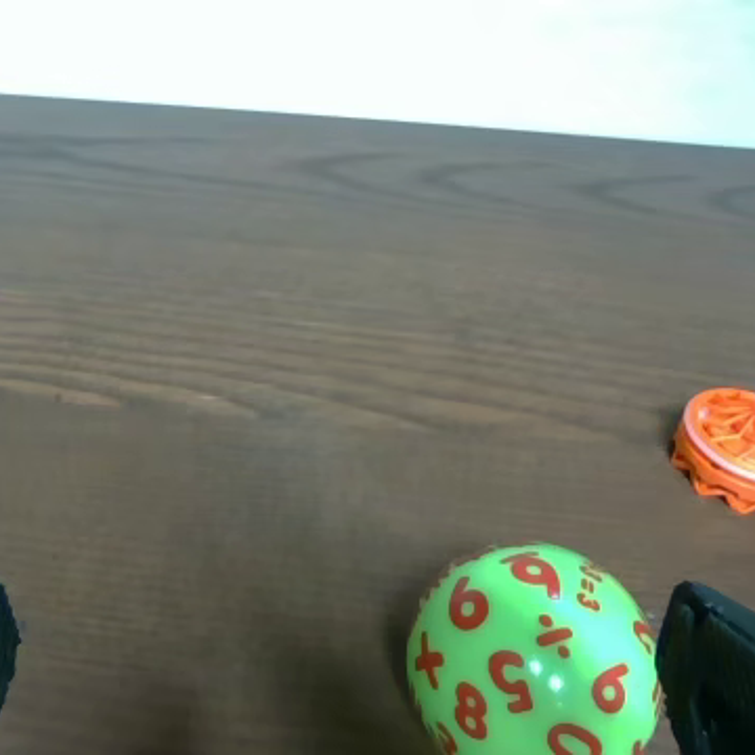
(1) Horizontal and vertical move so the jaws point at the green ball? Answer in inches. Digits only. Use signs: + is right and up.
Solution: (1.9, -2.0)
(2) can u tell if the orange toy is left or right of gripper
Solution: right
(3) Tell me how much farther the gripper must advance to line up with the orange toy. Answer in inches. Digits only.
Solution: 6.0
